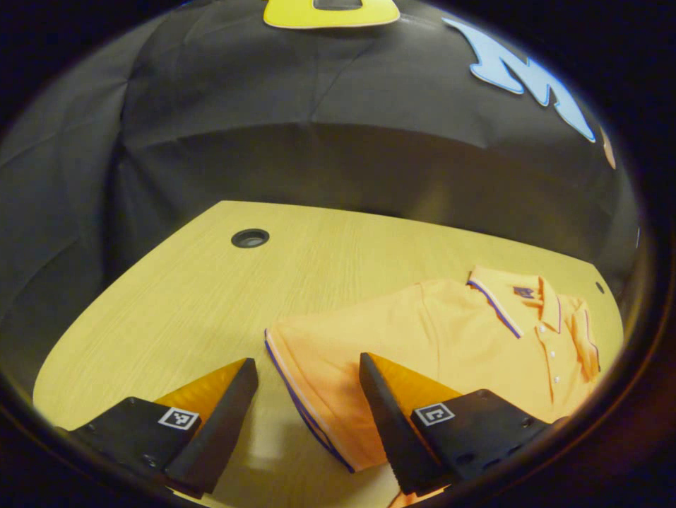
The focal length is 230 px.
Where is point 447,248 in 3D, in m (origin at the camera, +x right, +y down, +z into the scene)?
(0.170, -0.010, 0.321)

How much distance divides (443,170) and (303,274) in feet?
1.001

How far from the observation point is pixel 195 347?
0.141 metres

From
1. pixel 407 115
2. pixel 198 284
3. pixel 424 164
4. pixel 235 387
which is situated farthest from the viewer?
pixel 424 164

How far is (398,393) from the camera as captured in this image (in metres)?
0.090

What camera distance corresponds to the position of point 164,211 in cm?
46.3

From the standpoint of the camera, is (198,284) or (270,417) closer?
(270,417)

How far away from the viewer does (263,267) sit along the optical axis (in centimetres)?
24.2

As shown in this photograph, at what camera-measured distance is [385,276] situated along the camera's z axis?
24.9 cm

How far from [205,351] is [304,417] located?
3.78 inches

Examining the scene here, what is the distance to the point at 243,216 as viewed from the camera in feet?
1.159

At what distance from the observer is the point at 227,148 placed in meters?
0.358

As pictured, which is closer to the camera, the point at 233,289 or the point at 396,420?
the point at 396,420

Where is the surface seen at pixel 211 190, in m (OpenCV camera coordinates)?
(-0.270, -0.161, 0.419)

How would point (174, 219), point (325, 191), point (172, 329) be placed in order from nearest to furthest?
point (172, 329)
point (325, 191)
point (174, 219)

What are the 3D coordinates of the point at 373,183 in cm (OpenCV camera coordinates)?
(6.4, -13.8, 37.3)

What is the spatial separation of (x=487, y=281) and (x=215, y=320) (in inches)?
12.21

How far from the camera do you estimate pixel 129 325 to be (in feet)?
0.446

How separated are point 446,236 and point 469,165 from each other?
0.495 feet

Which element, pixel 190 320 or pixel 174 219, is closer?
pixel 190 320

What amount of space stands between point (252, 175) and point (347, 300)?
0.334 metres

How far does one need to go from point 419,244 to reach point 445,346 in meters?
0.193

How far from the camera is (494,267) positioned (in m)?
0.291
